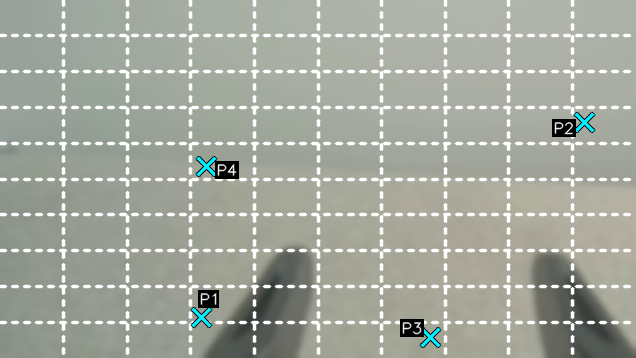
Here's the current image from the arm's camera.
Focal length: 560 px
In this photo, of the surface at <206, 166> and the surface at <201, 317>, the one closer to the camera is the surface at <201, 317>.
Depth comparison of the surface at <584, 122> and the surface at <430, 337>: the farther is the surface at <584, 122>.
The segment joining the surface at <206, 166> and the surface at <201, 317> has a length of 22 cm.
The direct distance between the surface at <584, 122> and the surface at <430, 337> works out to 45 cm.
